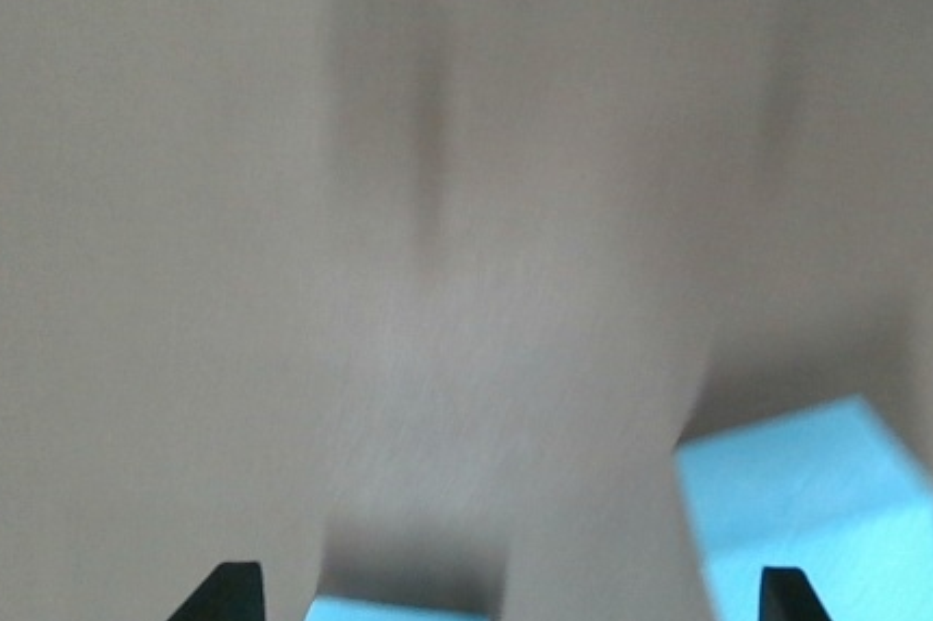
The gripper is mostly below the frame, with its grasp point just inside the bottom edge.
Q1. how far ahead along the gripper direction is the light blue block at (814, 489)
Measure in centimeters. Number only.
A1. 6.2

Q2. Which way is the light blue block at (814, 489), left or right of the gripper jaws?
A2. right

